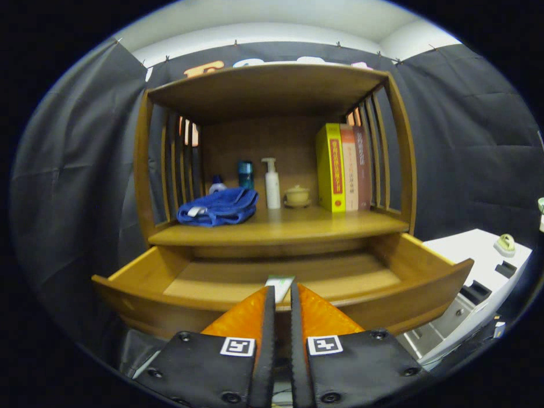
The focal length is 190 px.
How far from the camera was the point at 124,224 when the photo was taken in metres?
0.79

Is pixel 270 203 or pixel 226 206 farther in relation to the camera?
pixel 270 203

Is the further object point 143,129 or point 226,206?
point 226,206

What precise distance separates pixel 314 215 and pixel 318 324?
48.5cm

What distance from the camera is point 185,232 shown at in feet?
1.44

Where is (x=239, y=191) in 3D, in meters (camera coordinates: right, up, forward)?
(-0.101, 0.044, 0.576)

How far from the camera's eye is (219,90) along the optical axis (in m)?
0.43

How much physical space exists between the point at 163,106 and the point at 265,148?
46.0 cm

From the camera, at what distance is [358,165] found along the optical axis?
22.86 inches

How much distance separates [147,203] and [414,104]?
156.7 centimetres

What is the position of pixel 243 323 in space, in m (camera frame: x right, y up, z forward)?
(-0.017, -0.076, 0.086)

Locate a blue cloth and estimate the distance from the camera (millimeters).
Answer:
(218, 207), 528 millimeters

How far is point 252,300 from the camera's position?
11.5 centimetres

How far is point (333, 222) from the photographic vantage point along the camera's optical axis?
0.47 m

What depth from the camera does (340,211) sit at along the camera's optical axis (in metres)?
0.59

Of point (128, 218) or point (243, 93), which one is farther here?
point (128, 218)

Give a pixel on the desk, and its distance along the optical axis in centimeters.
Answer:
(285,226), 45.9 centimeters

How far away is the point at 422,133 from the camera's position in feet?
2.91

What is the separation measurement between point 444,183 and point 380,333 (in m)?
1.44

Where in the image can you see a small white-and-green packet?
[279, 286]
